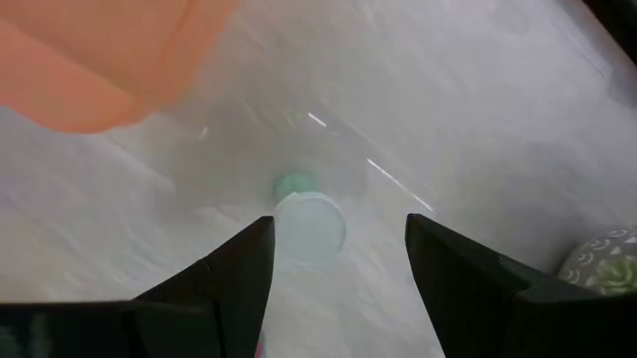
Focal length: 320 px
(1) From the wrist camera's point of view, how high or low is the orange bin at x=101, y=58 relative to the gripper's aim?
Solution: Just 5.5 centimetres up.
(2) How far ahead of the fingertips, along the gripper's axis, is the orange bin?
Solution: About 6.8 centimetres along the axis.
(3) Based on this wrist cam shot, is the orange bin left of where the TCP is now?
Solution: yes
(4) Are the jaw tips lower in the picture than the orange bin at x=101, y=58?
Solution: Yes.
